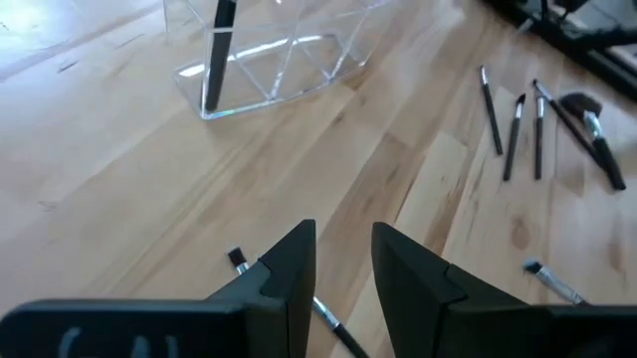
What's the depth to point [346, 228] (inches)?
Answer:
9.2 in
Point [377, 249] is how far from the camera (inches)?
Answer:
3.8 in
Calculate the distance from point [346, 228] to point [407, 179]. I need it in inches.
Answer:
3.1 in
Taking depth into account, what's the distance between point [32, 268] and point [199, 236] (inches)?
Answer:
3.2 in
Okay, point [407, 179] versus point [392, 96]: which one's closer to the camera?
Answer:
point [407, 179]
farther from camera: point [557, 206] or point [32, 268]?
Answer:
point [557, 206]
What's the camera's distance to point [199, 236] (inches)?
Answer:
7.7 in
